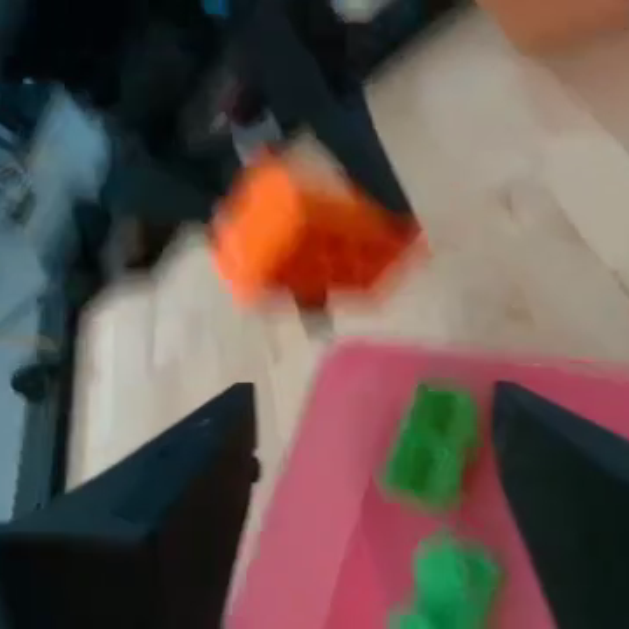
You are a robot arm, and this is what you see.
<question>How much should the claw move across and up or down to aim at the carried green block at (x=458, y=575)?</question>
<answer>50 millimeters right / 135 millimeters down</answer>
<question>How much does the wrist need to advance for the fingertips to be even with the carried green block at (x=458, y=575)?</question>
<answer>98 millimeters</answer>
